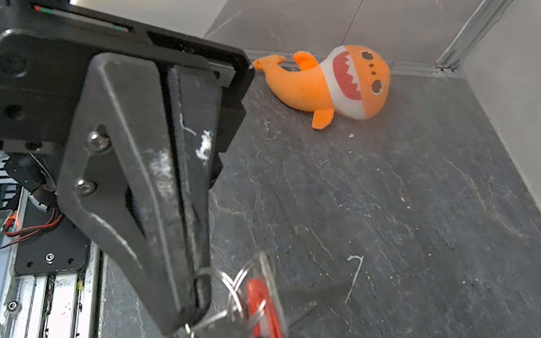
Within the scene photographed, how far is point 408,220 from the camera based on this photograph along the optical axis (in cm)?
60.1

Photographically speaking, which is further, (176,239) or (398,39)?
(398,39)

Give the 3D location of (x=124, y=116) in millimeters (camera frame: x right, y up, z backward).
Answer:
(-45, 16, -120)

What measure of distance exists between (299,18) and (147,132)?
0.67 meters

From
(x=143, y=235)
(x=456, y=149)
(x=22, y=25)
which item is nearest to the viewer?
(x=22, y=25)

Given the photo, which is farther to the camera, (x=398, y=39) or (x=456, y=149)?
(x=398, y=39)

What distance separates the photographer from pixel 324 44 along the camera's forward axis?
0.80m

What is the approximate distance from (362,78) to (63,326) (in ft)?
1.65

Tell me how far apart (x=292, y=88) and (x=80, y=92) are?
1.694 feet

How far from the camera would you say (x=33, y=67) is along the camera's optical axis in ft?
0.40

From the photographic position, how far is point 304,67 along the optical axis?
2.101ft

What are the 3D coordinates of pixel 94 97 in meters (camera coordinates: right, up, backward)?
(-0.057, 0.022, -0.126)

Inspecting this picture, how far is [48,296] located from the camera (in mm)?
442

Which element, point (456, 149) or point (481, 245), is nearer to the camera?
point (481, 245)

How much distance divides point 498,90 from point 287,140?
48.6 centimetres

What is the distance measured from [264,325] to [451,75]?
34.37 inches

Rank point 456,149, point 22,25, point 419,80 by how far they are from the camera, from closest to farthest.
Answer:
1. point 22,25
2. point 456,149
3. point 419,80

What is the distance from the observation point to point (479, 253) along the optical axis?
60.2 centimetres

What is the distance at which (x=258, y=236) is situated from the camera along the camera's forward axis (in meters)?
0.53

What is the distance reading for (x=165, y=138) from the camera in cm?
12.4

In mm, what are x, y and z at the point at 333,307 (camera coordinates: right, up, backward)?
(81, -163, -507)

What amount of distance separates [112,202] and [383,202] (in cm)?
51.5

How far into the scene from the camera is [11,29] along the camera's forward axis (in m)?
0.11
